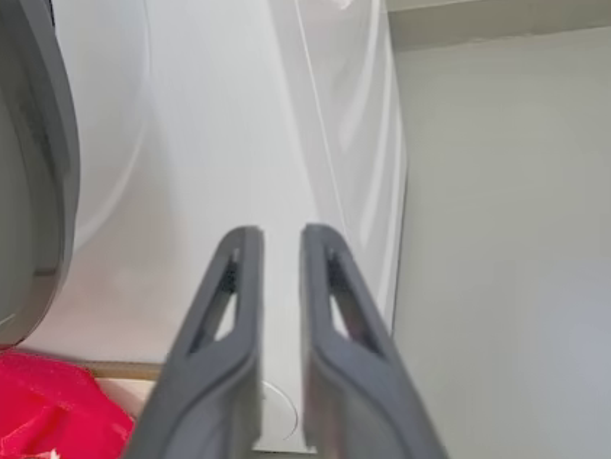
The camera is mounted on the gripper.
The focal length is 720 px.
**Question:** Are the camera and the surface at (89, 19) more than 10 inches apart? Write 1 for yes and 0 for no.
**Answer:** 1

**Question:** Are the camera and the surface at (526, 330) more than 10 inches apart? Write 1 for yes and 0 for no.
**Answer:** 1

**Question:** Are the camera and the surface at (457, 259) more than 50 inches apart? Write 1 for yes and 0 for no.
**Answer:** 0

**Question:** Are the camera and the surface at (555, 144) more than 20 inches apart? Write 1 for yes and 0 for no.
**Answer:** 1

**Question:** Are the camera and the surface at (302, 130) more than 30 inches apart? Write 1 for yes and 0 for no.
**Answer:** 0

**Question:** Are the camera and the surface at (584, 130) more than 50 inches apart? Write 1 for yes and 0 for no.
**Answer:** 0

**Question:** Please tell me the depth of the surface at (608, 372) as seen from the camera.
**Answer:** 26.6 inches.

